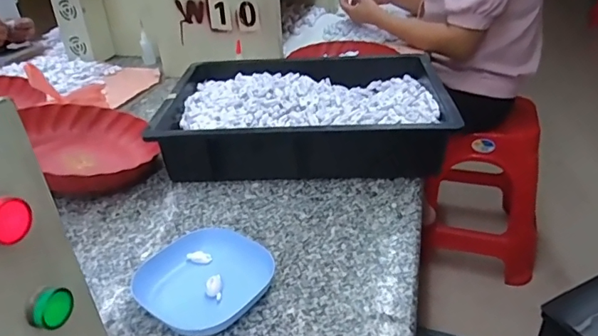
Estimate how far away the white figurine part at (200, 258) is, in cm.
56.1
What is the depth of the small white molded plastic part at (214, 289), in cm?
51.6
